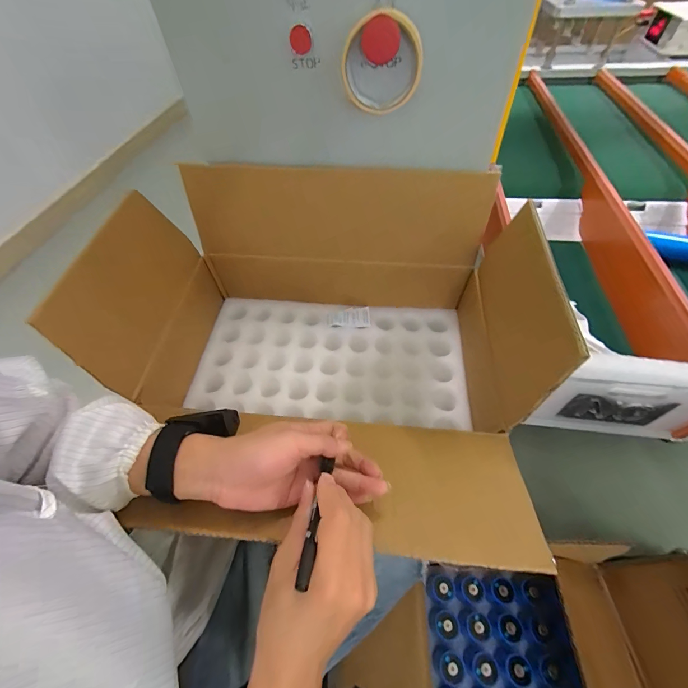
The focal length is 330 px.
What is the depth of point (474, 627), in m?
0.525
